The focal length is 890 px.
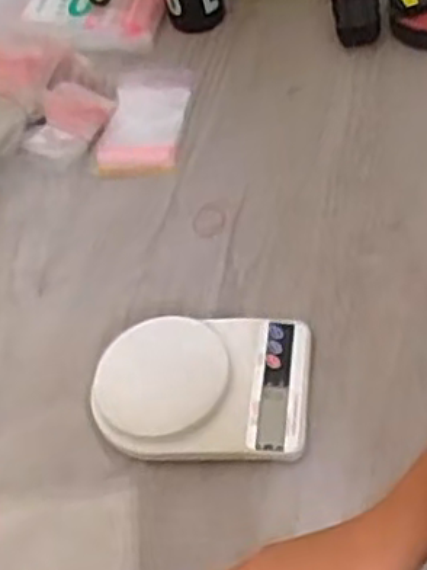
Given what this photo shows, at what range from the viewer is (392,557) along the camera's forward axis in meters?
0.47

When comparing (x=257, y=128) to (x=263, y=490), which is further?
(x=257, y=128)

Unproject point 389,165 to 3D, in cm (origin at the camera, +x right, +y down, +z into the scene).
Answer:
(18.2, -12.4, 90.2)

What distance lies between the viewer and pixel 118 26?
3.552ft

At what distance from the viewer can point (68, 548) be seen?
0.74 meters

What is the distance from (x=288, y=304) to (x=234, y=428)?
5.26 inches

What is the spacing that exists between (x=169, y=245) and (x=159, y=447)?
0.23m

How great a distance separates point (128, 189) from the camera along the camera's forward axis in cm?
94.8

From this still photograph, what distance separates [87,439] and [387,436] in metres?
0.25

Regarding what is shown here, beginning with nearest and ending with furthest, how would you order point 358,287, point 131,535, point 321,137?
point 131,535, point 358,287, point 321,137

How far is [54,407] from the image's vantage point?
2.625ft

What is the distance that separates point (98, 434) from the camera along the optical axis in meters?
0.77

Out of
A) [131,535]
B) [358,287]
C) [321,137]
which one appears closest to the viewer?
[131,535]

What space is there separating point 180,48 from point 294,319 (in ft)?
1.40

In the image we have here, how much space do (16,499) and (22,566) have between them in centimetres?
5.3

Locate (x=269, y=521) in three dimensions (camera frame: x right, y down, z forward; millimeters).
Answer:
(47, 194, 744)

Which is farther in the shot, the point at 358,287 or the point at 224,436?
the point at 358,287

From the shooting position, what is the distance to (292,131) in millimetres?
955

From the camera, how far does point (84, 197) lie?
0.95 meters

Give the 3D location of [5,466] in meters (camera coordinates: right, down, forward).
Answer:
(-0.169, 0.148, 0.771)

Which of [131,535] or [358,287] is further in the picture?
[358,287]

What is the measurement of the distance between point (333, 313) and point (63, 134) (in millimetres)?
384

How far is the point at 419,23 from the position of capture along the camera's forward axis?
0.97 meters
